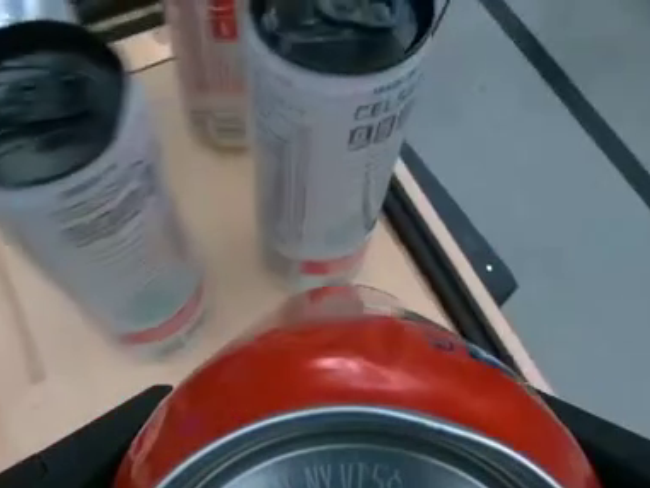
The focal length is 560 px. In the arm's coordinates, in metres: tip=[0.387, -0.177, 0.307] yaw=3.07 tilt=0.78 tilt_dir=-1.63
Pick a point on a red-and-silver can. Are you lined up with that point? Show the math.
Red-and-silver can: at (357, 476)
Spot straight below the gripper: (344, 403)
Error right in the image ≈ -0.003 m
Error up in the image ≈ -0.019 m
Image right, in the arm's axes = (cos(yaw), sin(yaw)) = (cos(3.07), sin(3.07)) = (-0.997, 0.072)
Image up, in the arm's axes = (-sin(yaw), cos(yaw)) = (-0.072, -0.997)
Move = error right × image right + error up × image up = -0.003 × (-0.997, 0.072) + (-0.019) × (-0.072, -0.997) = (0.004, 0.019) m
Target = tip + move = (0.387, -0.177) + (0.004, 0.019) = (0.391, -0.158) m
Length of the move = √(0.004² + 0.019²) = 0.019 m
Lined up (within 0.02 m)? 0.019 < 0.02, so yes
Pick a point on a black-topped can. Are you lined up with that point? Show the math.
Black-topped can: at (335, 50)
Spot straight below the gripper: (344, 403)
Error right in the image ≈ 0.002 m
Error up in the image ≈ 0.103 m
Image right, in the arm's axes = (cos(yaw), sin(yaw)) = (cos(3.07), sin(3.07)) = (-0.997, 0.072)
Image up, in the arm's axes = (-sin(yaw), cos(yaw)) = (-0.072, -0.997)
Move = error right × image right + error up × image up = 0.002 × (-0.997, 0.072) + 0.103 × (-0.072, -0.997) = (-0.009, -0.103) m
Target = tip + move = (0.387, -0.177) + (-0.009, -0.103) = (0.378, -0.280) m
Length of the move = √((-0.009)² + (-0.103)²) = 0.103 m
Lined up (within 0.02 m)? 0.103 ≥ 0.02, so no
